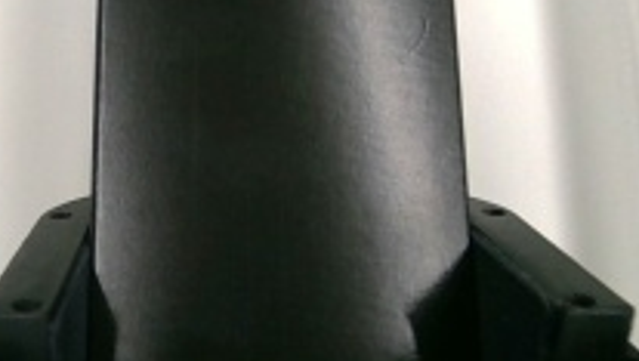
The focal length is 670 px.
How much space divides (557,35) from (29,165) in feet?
0.455

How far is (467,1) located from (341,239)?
0.382ft

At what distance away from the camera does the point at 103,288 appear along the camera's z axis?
0.256 ft

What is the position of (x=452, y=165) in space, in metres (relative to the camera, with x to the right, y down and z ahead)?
(0.016, -0.002, 0.089)

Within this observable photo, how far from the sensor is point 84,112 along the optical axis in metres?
0.153

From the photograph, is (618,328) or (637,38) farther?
(637,38)

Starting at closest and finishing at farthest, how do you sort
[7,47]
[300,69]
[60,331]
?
[60,331] < [300,69] < [7,47]

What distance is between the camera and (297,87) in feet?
0.284

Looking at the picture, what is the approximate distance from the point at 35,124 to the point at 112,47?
0.077 m

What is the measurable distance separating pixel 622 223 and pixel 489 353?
0.121m

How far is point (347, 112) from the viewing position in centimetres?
8.7

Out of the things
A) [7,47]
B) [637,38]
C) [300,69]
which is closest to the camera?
[300,69]

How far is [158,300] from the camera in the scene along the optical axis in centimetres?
7.9

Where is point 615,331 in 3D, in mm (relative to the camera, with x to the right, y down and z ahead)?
(29, 15, 72)

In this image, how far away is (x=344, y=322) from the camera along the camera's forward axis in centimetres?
8.2

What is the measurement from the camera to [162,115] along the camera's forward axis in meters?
0.083

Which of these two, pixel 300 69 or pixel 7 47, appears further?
pixel 7 47

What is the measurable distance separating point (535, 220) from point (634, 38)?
0.054 m

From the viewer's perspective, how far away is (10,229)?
0.482ft

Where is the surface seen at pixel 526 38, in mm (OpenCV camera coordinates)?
(53, -37, 186)

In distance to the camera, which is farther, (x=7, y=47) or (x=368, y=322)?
(x=7, y=47)

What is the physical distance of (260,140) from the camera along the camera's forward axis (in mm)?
85
